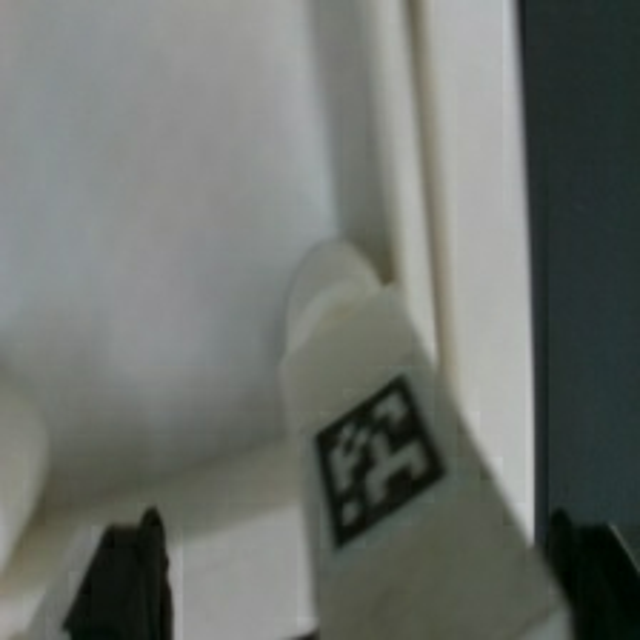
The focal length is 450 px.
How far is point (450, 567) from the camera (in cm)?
6.4
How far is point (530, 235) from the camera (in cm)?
14.9
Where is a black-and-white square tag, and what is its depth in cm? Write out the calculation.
Location: (378, 455)
Endpoints: (341, 421), (402, 507)
Size in the image = sqrt((402 - 341)**2 + (507 - 421)**2) = 105 px
Actual size ~ 1.8 cm
Distance from the camera = focal length * actual size / size in the image = 450 * 1.8 / 105 = 7.7 cm
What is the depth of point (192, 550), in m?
0.133
